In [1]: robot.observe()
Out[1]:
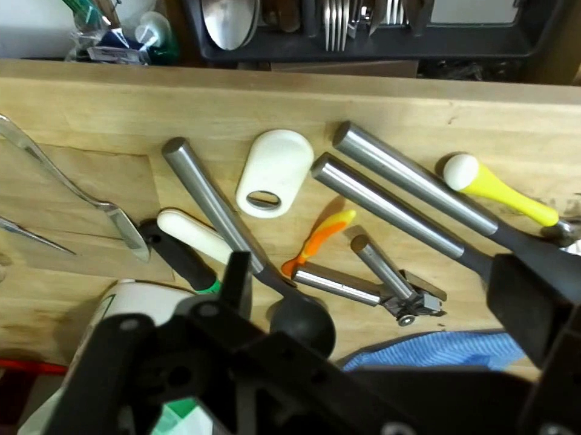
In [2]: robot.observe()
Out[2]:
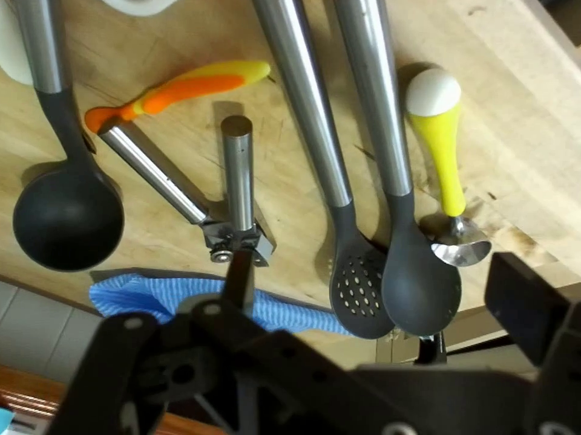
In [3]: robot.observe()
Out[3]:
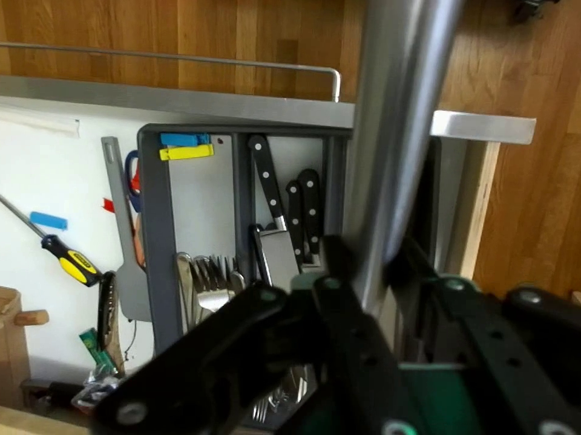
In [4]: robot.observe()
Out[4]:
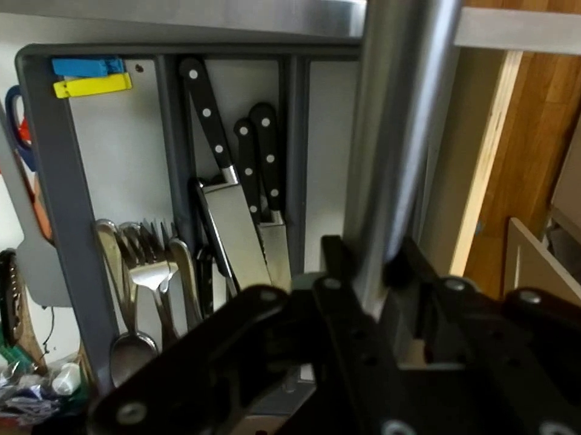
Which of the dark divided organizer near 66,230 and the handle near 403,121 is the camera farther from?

the dark divided organizer

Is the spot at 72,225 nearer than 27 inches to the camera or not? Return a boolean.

true

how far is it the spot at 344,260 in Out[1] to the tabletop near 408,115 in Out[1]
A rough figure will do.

roughly 8 inches

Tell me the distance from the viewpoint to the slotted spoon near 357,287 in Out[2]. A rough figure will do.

roughly 15 inches

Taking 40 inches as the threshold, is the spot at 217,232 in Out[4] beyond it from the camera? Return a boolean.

false

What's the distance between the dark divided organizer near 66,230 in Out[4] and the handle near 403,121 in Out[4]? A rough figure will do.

roughly 16 inches

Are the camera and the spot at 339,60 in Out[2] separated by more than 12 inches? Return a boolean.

false

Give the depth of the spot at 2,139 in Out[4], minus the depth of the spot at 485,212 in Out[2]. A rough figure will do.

4 inches

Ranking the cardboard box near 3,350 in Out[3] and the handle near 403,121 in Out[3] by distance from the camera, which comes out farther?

the cardboard box

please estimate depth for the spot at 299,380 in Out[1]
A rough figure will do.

roughly 3 inches

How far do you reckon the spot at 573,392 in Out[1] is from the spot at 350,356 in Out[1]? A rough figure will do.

roughly 24 inches

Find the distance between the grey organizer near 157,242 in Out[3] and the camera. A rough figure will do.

roughly 22 inches

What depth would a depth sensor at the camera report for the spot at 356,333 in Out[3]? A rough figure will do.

roughly 4 inches

